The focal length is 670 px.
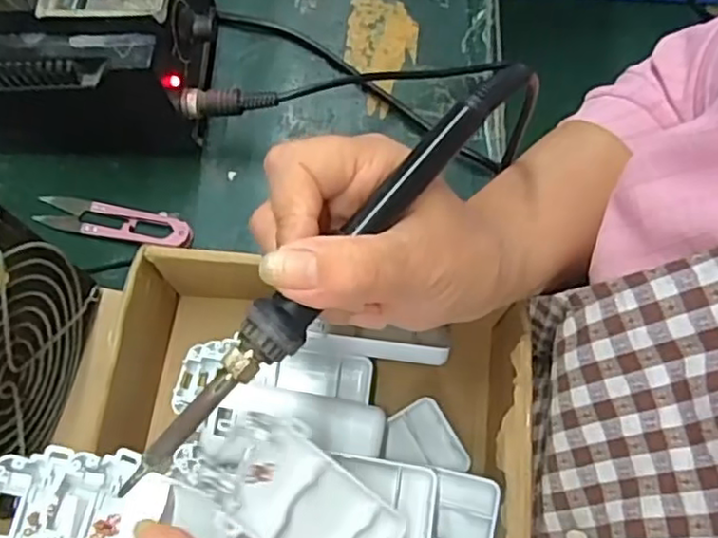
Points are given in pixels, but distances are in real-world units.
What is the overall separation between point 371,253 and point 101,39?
0.757 ft

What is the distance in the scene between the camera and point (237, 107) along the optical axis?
1.338ft

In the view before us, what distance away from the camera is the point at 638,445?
26.9 cm

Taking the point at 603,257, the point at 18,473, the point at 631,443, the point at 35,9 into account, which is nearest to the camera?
the point at 18,473

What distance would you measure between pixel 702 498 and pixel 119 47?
34.3 cm

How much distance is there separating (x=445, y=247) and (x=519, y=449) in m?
0.116

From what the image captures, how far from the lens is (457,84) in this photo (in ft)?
1.513

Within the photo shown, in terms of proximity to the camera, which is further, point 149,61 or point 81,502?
point 149,61

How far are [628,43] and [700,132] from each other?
49.31 inches

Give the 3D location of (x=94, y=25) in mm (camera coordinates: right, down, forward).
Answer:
(-143, -132, 355)

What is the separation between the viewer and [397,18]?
1.574 ft

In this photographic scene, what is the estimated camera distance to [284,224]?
23.5 centimetres

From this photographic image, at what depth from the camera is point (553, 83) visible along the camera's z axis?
4.308 feet

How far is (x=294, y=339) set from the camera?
0.756ft

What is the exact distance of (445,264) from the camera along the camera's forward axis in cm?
24.9

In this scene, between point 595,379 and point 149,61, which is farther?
point 149,61

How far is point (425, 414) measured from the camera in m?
0.371

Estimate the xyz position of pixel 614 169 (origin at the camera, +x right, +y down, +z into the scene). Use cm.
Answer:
(12.3, -4.8, 33.1)

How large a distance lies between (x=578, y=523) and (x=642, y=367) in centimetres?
7.1

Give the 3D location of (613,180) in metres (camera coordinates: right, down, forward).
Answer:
(0.120, -0.042, 0.326)

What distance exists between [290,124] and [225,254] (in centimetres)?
14.4

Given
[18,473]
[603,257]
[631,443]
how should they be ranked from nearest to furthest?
1. [18,473]
2. [631,443]
3. [603,257]

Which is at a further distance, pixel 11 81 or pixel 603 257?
pixel 11 81
